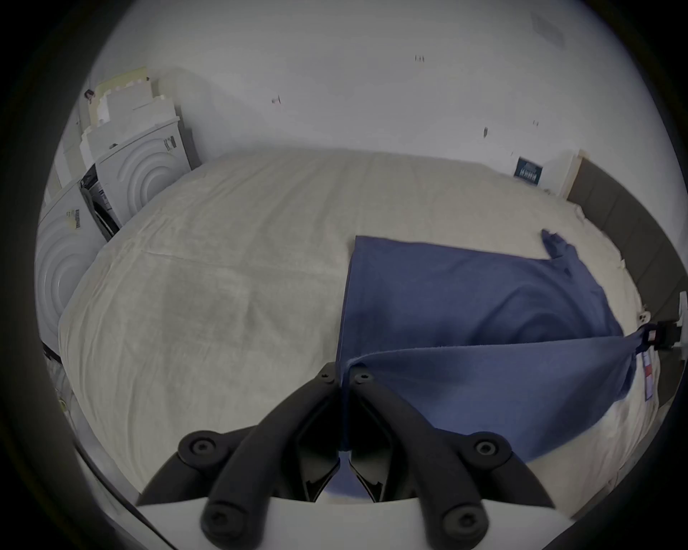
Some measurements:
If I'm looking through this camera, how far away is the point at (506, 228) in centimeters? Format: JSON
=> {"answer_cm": 36.3}
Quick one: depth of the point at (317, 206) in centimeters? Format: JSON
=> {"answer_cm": 40.2}
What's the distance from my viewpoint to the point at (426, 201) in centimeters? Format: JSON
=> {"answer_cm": 42.4}
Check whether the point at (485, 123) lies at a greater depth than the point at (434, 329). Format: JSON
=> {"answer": true}
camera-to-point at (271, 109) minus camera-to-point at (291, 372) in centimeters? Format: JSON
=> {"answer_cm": 52.9}
